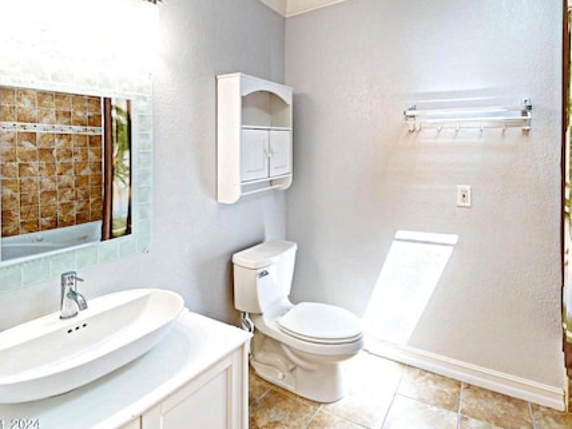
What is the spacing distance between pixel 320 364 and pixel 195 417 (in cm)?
87

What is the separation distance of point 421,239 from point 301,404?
112cm

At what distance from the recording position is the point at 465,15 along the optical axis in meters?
1.89

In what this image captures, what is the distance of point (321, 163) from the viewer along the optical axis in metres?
2.46

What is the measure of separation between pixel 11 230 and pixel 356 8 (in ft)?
6.90

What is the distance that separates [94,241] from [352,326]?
126 cm

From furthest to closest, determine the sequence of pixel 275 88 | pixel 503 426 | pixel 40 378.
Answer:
pixel 275 88, pixel 503 426, pixel 40 378

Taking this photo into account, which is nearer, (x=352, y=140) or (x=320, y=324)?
(x=320, y=324)

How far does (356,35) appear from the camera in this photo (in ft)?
7.35

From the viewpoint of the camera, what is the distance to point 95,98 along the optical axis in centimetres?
148

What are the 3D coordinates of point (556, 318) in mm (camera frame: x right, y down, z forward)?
(1371, 525, 1800)

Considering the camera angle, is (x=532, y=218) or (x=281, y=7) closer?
(x=532, y=218)

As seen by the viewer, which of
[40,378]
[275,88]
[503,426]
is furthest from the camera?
[275,88]

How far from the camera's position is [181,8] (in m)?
1.77

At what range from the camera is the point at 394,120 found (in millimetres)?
2151

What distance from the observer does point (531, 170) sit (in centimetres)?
179

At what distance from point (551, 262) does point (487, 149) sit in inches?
25.8

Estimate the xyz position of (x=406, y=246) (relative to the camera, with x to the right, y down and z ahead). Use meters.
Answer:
(0.73, 0.19, 2.19)

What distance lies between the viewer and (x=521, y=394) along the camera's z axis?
1906mm

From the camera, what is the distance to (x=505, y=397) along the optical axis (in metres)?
1.93

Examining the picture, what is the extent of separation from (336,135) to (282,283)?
1001 mm

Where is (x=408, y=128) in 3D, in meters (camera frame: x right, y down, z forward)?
(0.72, -0.50, 2.10)
